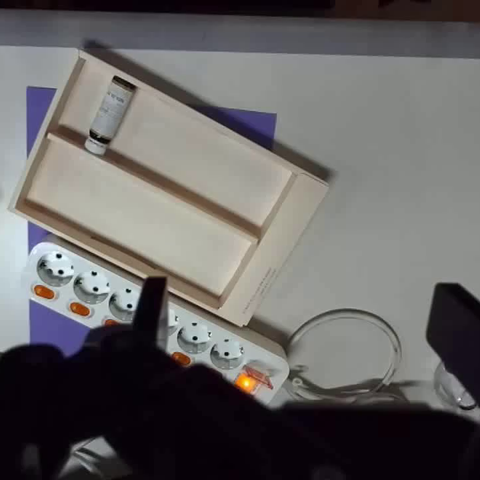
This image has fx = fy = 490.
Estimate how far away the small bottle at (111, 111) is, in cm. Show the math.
Physical span ≈ 7.9 cm
Endpoints: (92, 153), (126, 81)
Span in pixels = sqrt((126 - 92)^2 + (153 - 81)^2) = 80 px
Depth = focal length * physical span / span in pixels = 490 * 7.9 / 80 = 48.4 cm
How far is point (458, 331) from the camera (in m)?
0.143
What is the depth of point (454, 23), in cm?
47.1
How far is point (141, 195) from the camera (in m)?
0.524
